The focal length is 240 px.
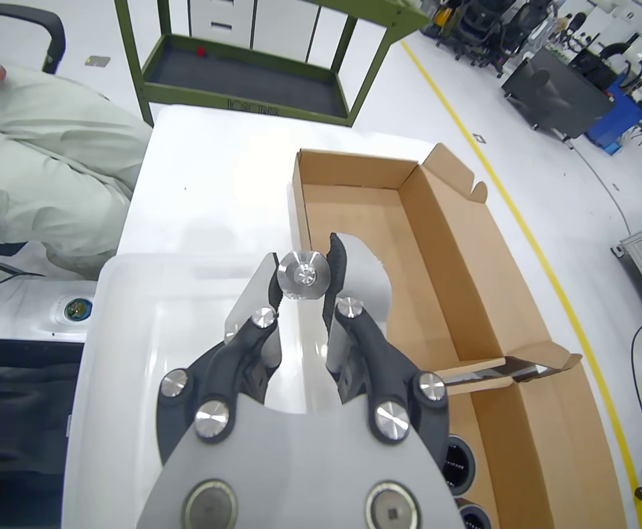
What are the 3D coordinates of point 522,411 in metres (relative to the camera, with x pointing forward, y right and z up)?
(0.250, 0.234, -0.176)

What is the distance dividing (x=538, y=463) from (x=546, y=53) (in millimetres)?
4150

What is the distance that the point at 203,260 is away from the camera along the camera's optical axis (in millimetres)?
223

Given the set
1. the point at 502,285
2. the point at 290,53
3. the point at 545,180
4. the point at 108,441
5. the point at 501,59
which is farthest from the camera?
the point at 501,59

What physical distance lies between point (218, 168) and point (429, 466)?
42.7cm

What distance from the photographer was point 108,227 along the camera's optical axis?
43.1 cm

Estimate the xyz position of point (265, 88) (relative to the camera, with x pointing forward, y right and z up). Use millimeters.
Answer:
(832, -176, 586)

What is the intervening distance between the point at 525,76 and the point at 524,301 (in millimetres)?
3882

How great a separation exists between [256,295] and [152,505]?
2.62 inches

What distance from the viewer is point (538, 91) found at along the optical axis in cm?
252.8

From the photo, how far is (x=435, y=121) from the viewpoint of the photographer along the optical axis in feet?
6.379

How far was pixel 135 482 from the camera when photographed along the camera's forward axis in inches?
7.89

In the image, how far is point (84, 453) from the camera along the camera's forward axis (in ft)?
0.501

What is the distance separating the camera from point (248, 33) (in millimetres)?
1365

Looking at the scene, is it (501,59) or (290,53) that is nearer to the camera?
(290,53)

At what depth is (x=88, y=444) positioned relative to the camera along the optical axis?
0.159 meters

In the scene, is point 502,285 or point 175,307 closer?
point 175,307

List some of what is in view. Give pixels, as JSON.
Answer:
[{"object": "clear tray", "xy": [151, 310]}]
